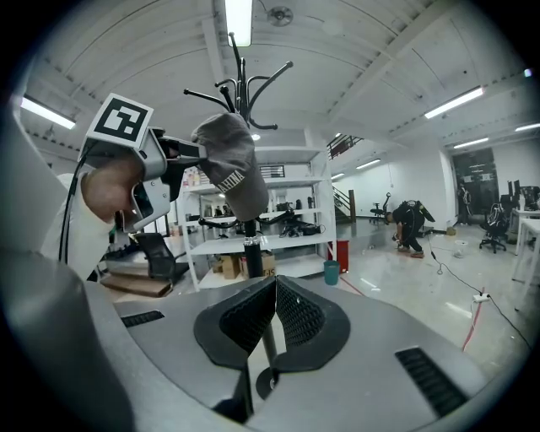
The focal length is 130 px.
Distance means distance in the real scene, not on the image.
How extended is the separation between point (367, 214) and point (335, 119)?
373.5 cm

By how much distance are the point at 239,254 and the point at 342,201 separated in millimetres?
4117

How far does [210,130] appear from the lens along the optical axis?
19.1 centimetres

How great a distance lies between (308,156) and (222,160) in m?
1.865

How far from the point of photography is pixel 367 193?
13.444ft

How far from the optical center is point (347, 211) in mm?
4275

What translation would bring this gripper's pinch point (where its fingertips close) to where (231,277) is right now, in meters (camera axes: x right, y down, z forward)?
(-0.584, 0.732, 1.403)

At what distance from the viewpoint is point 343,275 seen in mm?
1662

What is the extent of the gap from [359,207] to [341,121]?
11.211 ft

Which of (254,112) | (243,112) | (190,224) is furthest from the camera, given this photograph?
(254,112)

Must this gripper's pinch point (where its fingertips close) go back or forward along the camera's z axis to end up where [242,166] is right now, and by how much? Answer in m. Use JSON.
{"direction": "forward", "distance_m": 0.129}

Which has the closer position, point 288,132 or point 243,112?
point 243,112

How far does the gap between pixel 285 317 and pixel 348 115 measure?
3.175 meters

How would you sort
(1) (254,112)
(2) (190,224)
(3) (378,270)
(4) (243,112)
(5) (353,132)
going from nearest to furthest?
1. (4) (243,112)
2. (2) (190,224)
3. (3) (378,270)
4. (1) (254,112)
5. (5) (353,132)

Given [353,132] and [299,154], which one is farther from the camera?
[353,132]

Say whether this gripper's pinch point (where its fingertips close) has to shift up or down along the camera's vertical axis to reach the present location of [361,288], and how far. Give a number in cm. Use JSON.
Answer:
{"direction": "down", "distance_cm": 86.1}

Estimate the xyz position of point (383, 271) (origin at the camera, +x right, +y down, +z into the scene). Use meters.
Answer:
(1.674, 0.857, 1.560)

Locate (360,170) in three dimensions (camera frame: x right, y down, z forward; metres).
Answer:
(3.170, -1.781, 4.151)

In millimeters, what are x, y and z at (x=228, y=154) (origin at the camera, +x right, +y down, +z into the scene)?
(-94, -119, 221)

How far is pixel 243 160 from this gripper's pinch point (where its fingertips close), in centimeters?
21.7

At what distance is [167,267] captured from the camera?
1118 millimetres

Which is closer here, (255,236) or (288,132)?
(255,236)

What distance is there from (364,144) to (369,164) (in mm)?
914

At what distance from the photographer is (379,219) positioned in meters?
3.887

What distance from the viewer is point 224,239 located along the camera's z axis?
6.511 feet

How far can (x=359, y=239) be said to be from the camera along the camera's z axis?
308.2cm

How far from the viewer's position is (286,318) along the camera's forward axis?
87 mm
